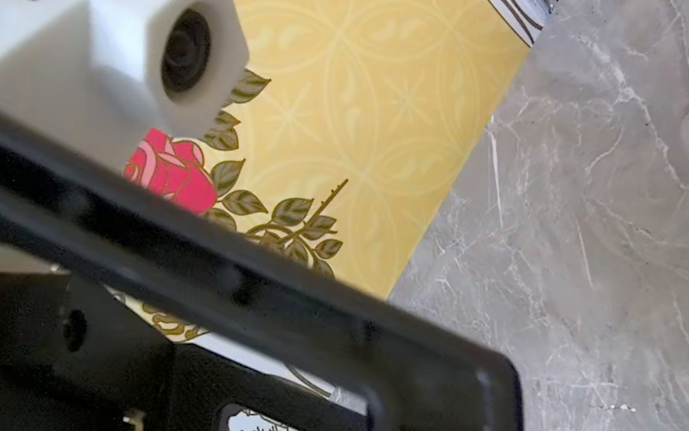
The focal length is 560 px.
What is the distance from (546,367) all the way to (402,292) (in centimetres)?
21.2

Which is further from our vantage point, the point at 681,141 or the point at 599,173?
the point at 599,173

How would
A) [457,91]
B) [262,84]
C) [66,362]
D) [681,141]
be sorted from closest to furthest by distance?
[66,362]
[681,141]
[262,84]
[457,91]

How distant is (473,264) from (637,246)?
0.502 ft

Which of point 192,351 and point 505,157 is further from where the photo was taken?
point 505,157

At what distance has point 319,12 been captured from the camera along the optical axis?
0.58 meters

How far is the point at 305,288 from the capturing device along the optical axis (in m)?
0.06

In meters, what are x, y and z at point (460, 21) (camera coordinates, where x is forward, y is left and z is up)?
(0.640, -0.133, 0.196)

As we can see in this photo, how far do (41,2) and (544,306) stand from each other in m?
0.32

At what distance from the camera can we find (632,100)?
413mm

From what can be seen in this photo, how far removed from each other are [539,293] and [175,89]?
30.2cm

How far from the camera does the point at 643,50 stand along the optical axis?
1.427 ft

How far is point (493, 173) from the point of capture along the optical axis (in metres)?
0.51

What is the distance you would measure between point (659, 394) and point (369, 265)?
14.87 inches

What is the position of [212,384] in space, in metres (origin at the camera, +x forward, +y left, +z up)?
(0.159, 0.036, -0.045)

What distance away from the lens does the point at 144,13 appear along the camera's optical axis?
0.418 feet

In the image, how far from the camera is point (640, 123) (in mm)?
390

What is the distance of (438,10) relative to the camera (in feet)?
2.06

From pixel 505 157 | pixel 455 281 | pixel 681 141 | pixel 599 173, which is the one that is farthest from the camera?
pixel 505 157

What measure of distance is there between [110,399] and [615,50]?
1.546 feet

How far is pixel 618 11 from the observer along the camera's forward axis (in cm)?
49.6

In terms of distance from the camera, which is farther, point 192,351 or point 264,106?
point 264,106

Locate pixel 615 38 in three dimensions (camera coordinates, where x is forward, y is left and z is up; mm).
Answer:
(477, -236, 141)
